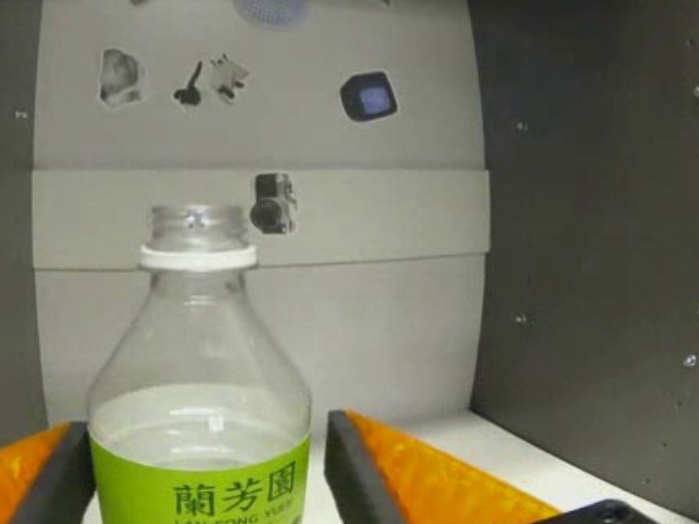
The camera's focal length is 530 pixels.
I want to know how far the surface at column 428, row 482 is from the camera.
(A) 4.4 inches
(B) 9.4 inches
A
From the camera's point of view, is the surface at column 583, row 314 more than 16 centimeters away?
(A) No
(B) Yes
B
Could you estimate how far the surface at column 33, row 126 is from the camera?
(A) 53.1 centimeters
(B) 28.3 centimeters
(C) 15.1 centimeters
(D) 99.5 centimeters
B
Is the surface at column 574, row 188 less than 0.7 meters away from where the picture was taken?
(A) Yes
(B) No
A
